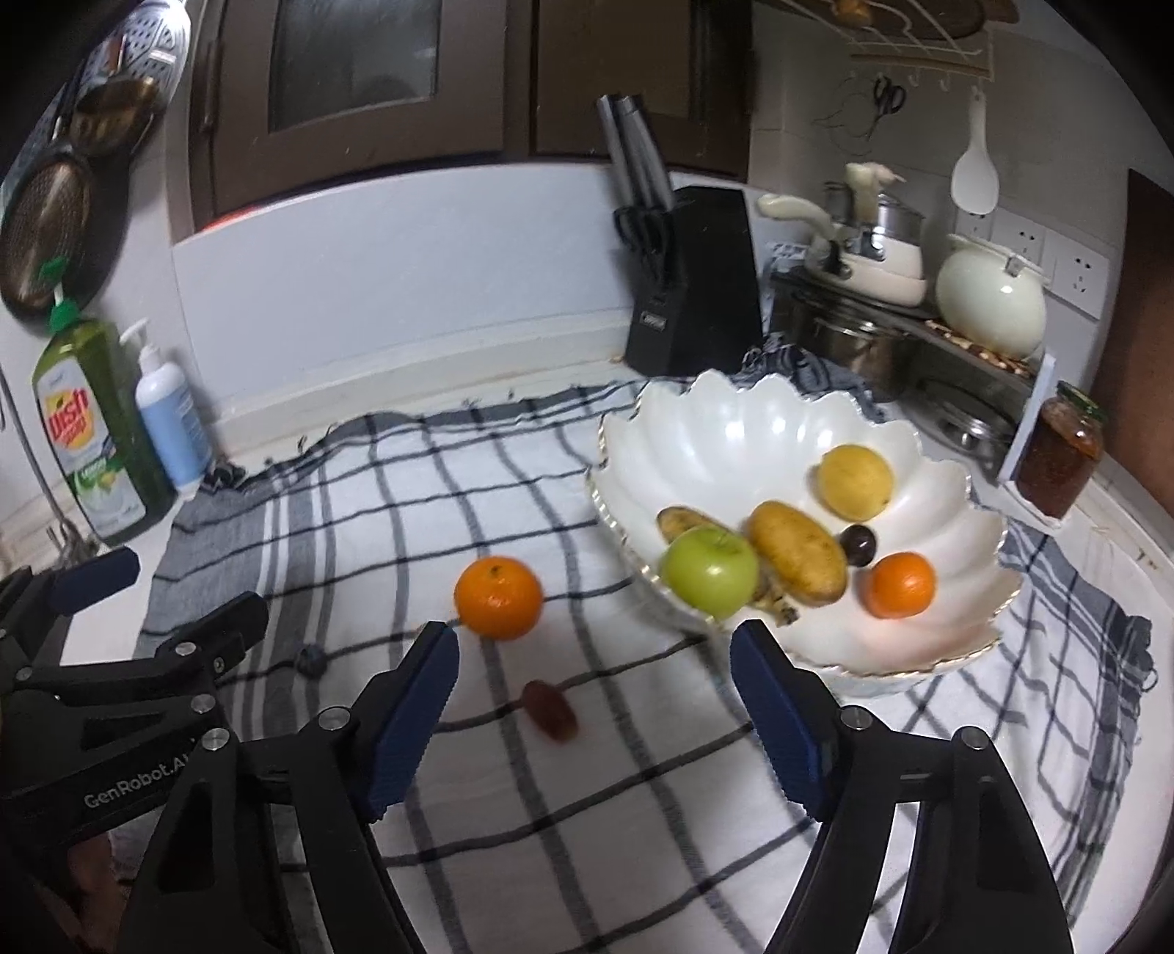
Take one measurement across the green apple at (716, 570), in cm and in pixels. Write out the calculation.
Physical size ≈ 4.8 cm
Edge pixels: (668, 547), (755, 589)
Apparent size = √((755 - 668)² + (589 - 547)²) = 97 px
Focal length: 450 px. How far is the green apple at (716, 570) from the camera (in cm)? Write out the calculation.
Depth = focal length × physical size / apparent size = 450 × 4.8 / 97 = 22.3 cm
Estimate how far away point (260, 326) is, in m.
0.349
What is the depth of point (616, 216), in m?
0.418
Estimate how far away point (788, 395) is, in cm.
35.7
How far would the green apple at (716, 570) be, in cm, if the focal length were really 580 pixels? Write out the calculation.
Depth = focal length × physical size / apparent size = 580 × 4.8 / 97 = 28.7 cm
